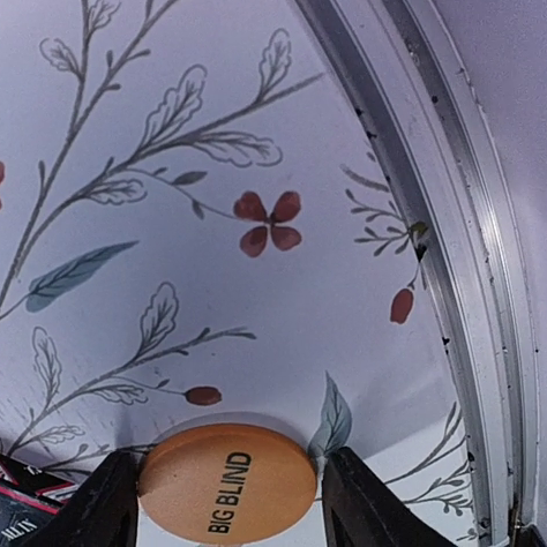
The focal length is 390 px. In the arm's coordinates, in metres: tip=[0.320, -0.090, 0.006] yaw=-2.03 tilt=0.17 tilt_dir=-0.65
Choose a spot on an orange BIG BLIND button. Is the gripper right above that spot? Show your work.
Orange BIG BLIND button: pixel (220, 484)
Going straight down, the gripper lands at: (229, 468)
Offset right in the picture ≈ -0.002 m
Offset up in the picture ≈ -0.001 m
Picture right, in the arm's axes = (cos(yaw), sin(yaw)) = (cos(-2.03), sin(-2.03)) = (-0.443, -0.896)
Picture up, in the arm's axes = (-sin(yaw), cos(yaw)) = (0.896, -0.443)
Move = offset right · picture right + offset up · picture up = -0.002 · (-0.443, -0.896) + (-0.001) · (0.896, -0.443) = (0.000, 0.002) m
New position = tip + move = (0.320, -0.090) + (0.000, 0.002) = (0.320, -0.088) m
Length of the move = √(0.000² + 0.002²) = 0.002 m
Lined up (within 0.02 m)? 0.002 < 0.02, so yes
